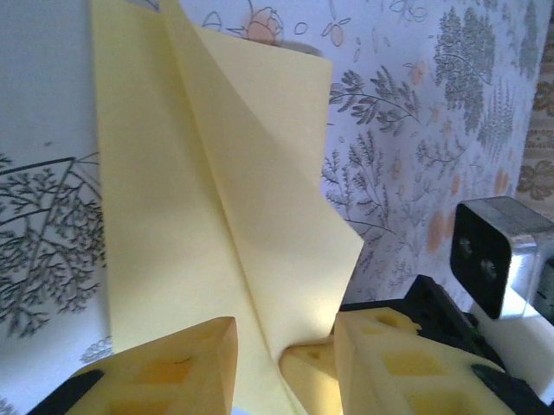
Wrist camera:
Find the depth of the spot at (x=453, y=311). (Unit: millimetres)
169 millimetres

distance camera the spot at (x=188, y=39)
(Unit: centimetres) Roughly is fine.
10 centimetres

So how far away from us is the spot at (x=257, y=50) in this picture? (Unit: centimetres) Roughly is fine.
13 centimetres

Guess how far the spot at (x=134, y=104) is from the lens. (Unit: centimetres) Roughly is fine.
10 centimetres

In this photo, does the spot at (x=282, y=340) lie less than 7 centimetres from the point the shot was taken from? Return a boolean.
False

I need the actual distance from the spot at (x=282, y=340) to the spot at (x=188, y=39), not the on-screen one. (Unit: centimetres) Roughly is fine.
13 centimetres

